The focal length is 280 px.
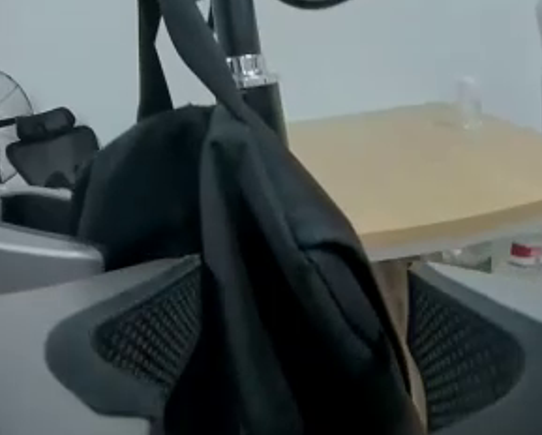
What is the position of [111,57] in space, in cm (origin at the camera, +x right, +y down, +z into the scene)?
(-89.4, -80.0, 127.3)

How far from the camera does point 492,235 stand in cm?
37.2

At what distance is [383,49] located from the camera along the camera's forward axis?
3.387ft

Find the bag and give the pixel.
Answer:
(261, 349)

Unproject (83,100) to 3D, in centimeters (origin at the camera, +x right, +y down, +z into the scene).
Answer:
(-111.9, -60.8, 142.2)

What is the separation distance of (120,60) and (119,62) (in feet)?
0.054

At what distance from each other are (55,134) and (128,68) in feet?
1.825

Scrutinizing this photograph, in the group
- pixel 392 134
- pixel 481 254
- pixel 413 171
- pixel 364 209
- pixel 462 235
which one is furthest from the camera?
pixel 481 254

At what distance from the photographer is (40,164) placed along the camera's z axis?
1301 millimetres

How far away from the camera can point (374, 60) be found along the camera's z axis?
1.064 m

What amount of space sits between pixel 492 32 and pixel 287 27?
0.992 metres

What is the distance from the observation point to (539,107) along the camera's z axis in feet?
3.295

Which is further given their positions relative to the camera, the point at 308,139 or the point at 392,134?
the point at 308,139

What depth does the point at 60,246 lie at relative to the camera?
131mm

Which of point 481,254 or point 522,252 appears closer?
point 522,252

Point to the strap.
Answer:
[150,53]

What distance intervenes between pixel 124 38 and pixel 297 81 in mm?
957

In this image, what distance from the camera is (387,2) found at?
92.6 cm

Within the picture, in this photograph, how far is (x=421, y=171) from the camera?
0.522 meters
